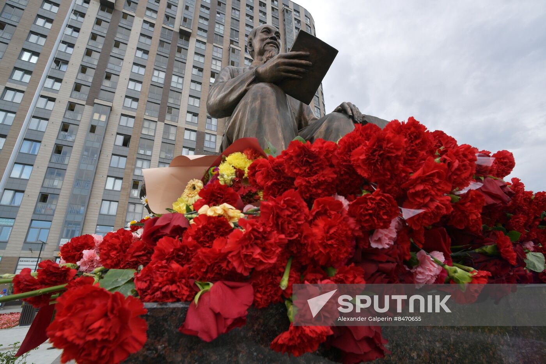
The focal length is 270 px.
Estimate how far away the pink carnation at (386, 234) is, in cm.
91.4
